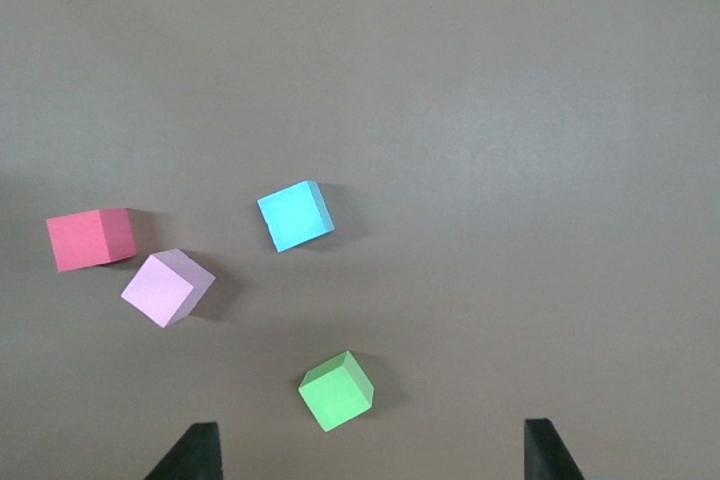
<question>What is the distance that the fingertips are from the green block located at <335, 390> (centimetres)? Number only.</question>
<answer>42.9</answer>
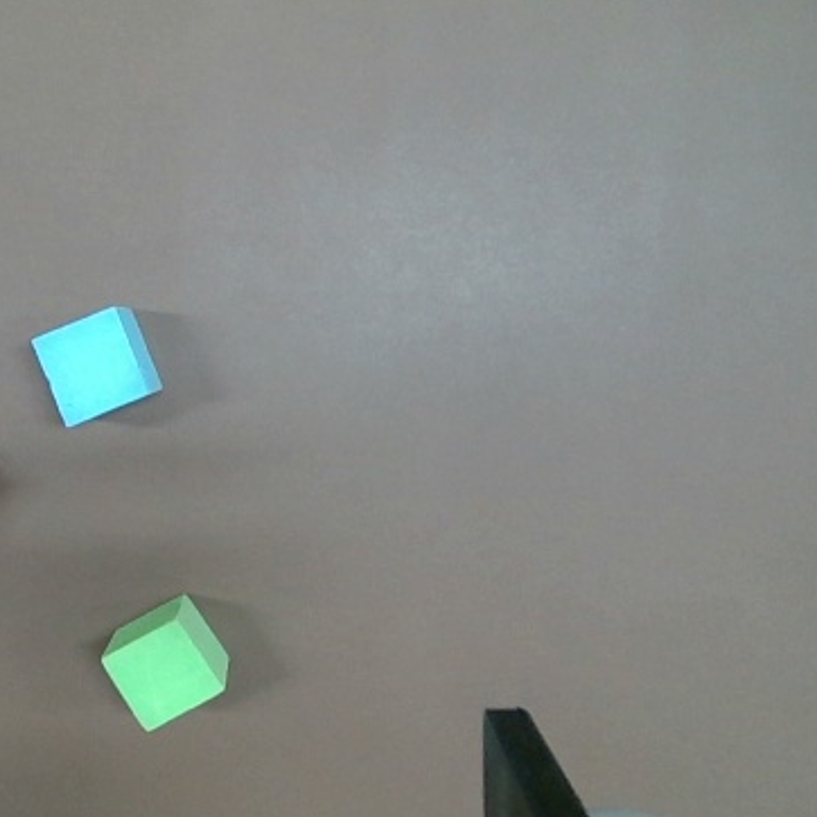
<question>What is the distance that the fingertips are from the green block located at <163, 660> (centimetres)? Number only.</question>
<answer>42.9</answer>
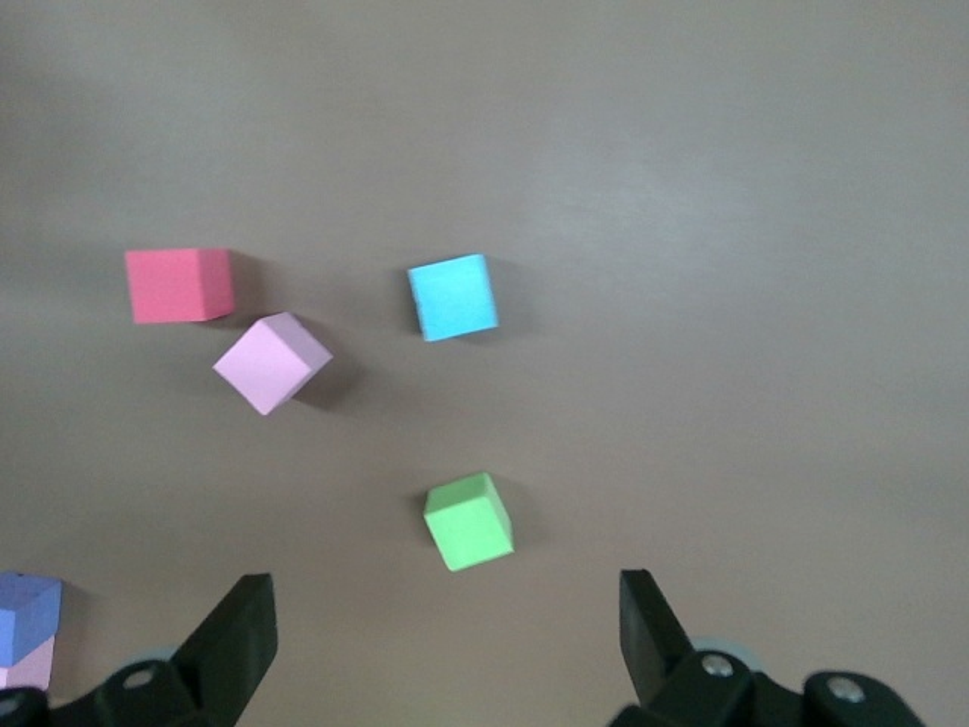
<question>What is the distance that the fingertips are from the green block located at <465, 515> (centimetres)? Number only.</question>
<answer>35.7</answer>
